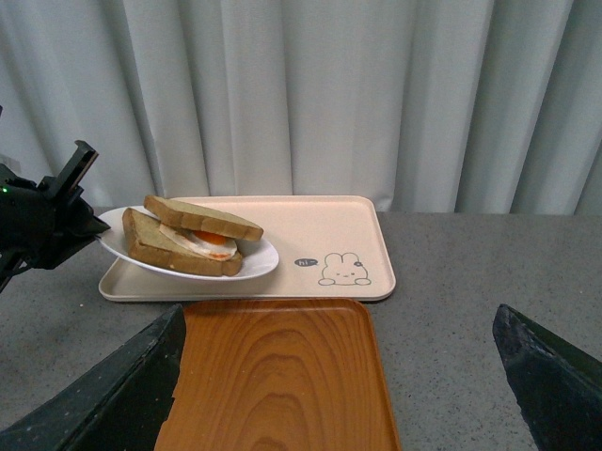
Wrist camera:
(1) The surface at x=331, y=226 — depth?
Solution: 0.606 m
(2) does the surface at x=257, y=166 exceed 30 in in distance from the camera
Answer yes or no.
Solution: no
